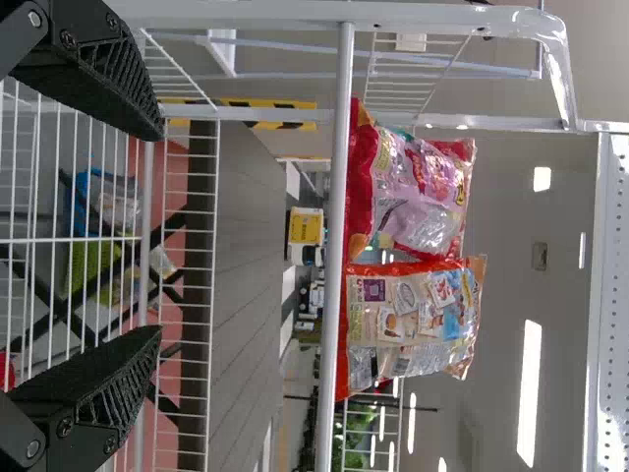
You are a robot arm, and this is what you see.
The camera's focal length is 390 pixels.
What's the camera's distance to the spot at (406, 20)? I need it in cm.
Around 26.3 centimetres.

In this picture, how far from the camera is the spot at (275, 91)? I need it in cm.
Around 157.9 centimetres.

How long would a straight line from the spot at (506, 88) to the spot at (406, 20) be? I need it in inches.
Around 58.2 inches.

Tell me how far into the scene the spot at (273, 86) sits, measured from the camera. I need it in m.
Around 1.576 metres.

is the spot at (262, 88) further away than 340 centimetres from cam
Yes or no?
No.

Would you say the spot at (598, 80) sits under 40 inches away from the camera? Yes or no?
No.

